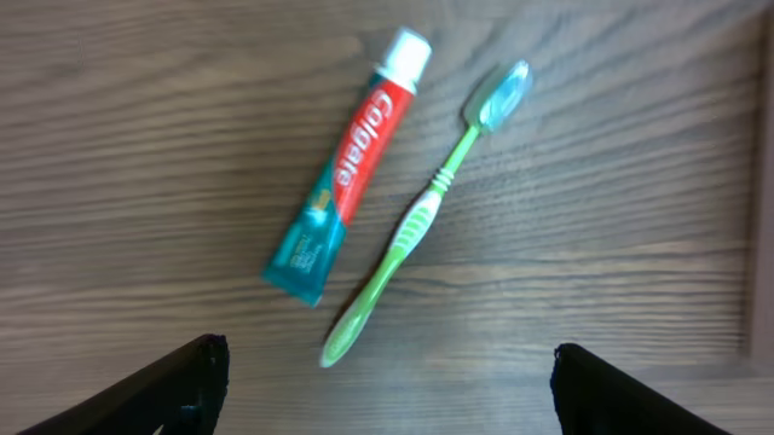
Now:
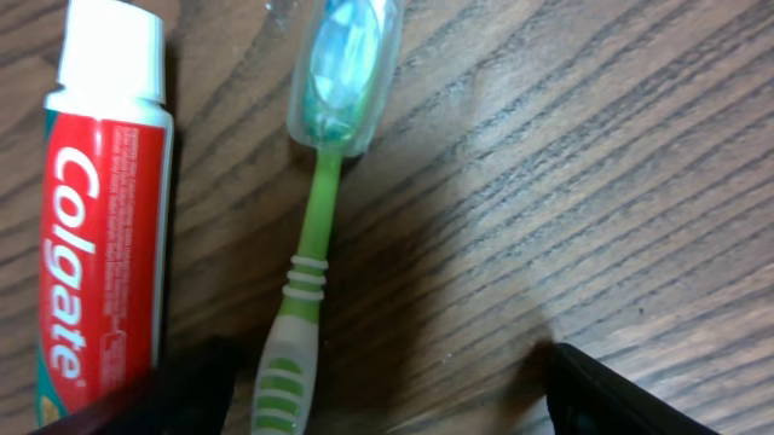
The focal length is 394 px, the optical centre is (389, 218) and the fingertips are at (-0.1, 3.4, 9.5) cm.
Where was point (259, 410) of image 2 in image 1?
[405, 226]
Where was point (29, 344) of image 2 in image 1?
[306, 166]
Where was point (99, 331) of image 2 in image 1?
[362, 170]
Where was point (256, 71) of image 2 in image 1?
[453, 80]
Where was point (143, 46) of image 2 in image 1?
[423, 61]
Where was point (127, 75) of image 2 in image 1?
[411, 69]
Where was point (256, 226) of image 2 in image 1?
[426, 148]
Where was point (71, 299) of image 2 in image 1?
[359, 153]
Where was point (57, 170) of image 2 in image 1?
[376, 101]
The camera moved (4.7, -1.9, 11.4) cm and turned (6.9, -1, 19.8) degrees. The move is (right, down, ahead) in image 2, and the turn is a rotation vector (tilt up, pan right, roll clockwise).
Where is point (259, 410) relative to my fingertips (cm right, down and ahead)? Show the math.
Same point in image 1: (405, 226)
Lens distortion: small
With the camera's turn undone = (405, 226) rotated by (-6.9, 1, -19.8) degrees = (422, 266)
Disparity in x = 422 − 259 = 163 px
Pixels from centre = 422 − 389 = 33 px
Depth = (focal length × move right − pixels from centre × move ahead) ÷ disparity = (394 × 4.7 − 33 × 11.4) ÷ 163 = (1851.8 − 376.2) ÷ 163 = 1475.6 ÷ 163 = 9.1 cm
Right of the camera = (x − centre x) × depth ÷ focal length = (259 − 389) × 9.1 ÷ 394 = -3.0 cm
Down from the camera = (y − centre y) × depth ÷ focal length = (410 − 218) × 9.1 ÷ 394 = 4.4 cm
From the fingertips = (right, down, depth) − fingertips = (-3.0, 4.4, 9.1) − (-0.1, 3.4, 9.5) = (-2.9, 1.0, -0.4) cm
Between the fingers? maybe
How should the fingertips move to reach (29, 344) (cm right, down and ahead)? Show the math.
Same point in image 1: (306, 166)
Lens distortion: small
With the camera's turn undone = (306, 166) rotated by (-6.9, 1, -19.8) degrees = (309, 243)
Disparity in x = 309 − 29 = 280 px
Pixels from centre = 309 − 389 = -80 px
Depth = (focal length × move right − pixels from centre × move ahead) ÷ disparity = (394 × 4.7 − (-80) × 11.4) ÷ 280 = (1851.8 − (-912)) ÷ 280 = 2763.8 ÷ 280 = 9.9 cm
Right of the camera = (x − centre x) × depth ÷ focal length = (29 − 389) × 9.9 ÷ 394 = -9.0 cm
Down from the camera = (y − centre y) × depth ÷ focal length = (344 − 218) × 9.9 ÷ 394 = 3.2 cm
From the fingertips = (right, down, depth) − fingertips = (-9.0, 3.2, 9.9) − (-0.1, 3.4, 9.5) = (-8.9, -0.2, 0.4) cm
Between the fingers? no
